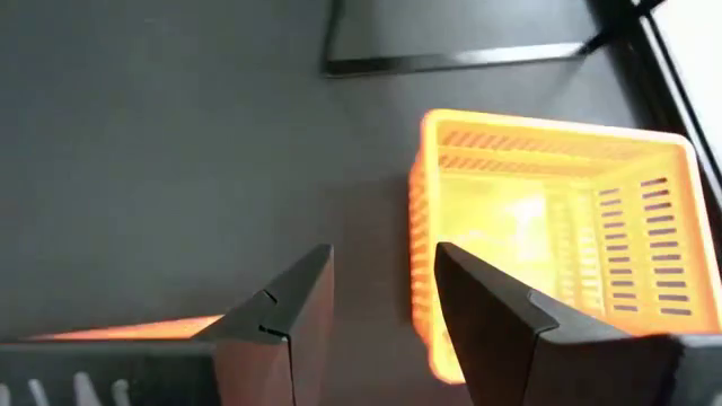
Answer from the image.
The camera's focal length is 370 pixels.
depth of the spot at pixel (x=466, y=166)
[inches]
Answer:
8.2 inches
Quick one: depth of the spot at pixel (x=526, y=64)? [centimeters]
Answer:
25.2 centimeters
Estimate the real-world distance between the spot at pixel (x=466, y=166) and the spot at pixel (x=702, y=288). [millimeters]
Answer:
124 millimeters
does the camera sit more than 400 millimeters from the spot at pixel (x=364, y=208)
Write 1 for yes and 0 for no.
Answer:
0
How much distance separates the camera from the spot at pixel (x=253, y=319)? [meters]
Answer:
0.063 meters
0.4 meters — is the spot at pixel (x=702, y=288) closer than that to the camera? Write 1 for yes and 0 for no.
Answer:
1
